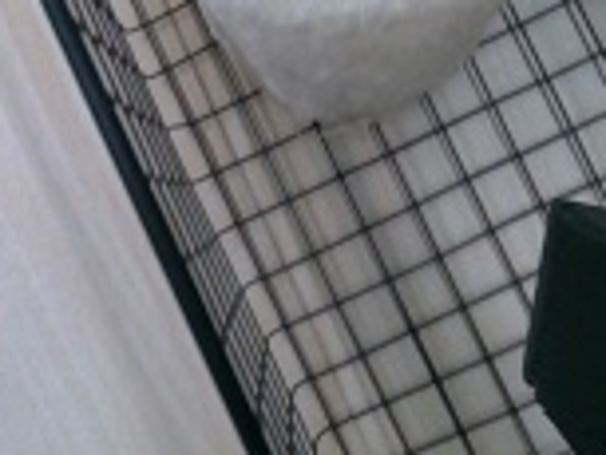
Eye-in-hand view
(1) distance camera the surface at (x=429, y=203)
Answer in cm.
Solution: The distance from the camera to the surface at (x=429, y=203) is 20.6 cm.
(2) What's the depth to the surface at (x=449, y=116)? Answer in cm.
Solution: The depth of the surface at (x=449, y=116) is 20.5 cm.
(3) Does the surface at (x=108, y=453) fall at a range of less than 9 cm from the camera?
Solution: no
